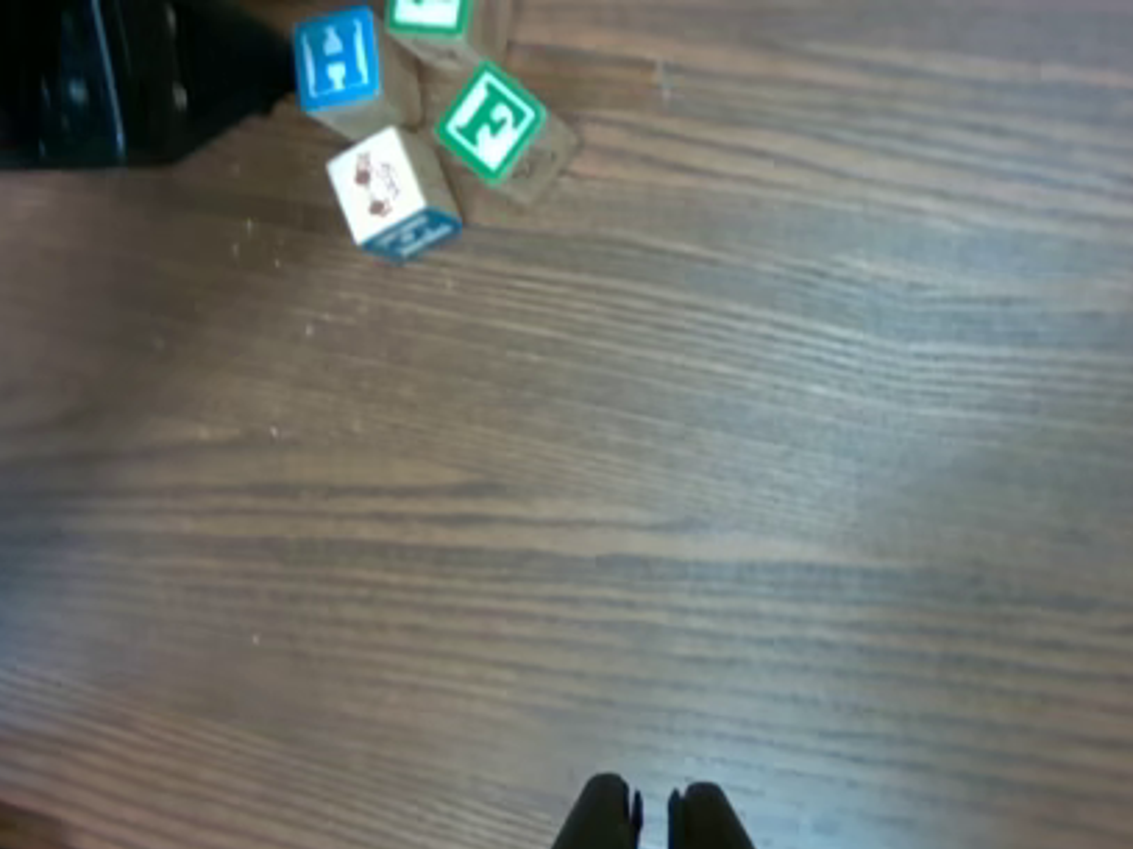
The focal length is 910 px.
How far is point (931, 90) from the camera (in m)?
0.29
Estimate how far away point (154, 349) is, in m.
0.36
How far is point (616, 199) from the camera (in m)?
0.31
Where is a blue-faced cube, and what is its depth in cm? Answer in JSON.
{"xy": [354, 68], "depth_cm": 30.0}
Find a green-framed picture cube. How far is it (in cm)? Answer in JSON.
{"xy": [502, 135], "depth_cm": 29.0}
